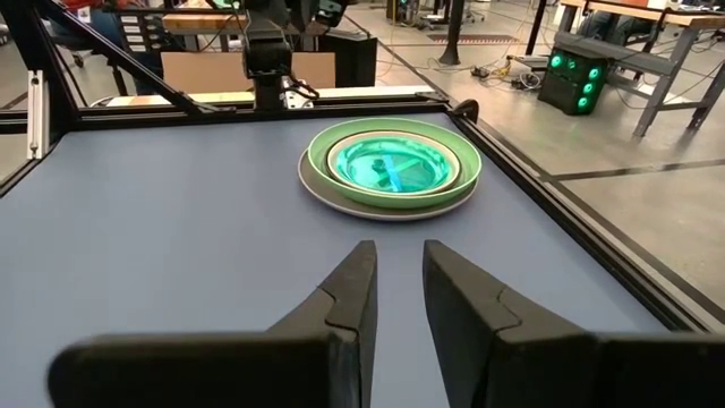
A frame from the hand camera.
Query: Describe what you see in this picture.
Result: Your two dark gripper fingers reach over a blue-grey tabletop with a nested stack of round dishes near its far edge, and a workshop-like room with benches and equipment lies beyond.
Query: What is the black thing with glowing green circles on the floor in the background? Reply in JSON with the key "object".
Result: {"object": "black box-shaped device with green lights, possibly a computer tower"}
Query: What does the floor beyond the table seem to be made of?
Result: It looks like smooth concrete.
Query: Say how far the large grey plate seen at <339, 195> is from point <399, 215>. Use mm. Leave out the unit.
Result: 83
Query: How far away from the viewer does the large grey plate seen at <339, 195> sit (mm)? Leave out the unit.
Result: 478
